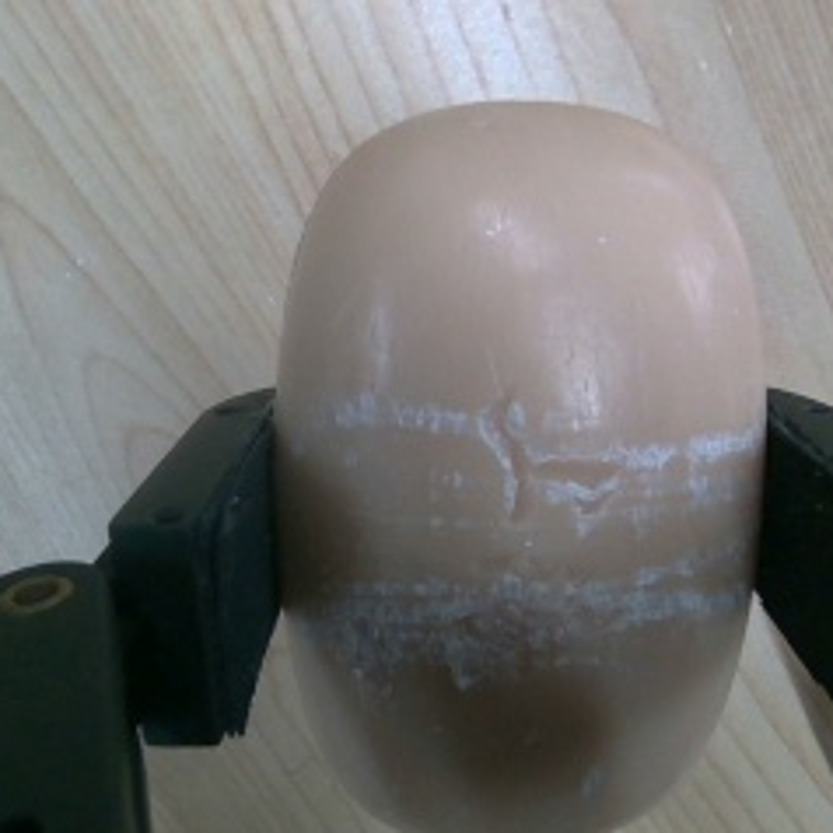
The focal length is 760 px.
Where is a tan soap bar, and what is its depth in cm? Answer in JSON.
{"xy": [519, 393], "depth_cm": 7.3}
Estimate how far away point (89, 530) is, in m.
0.14
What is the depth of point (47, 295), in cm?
13.5
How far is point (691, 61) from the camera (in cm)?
14.0
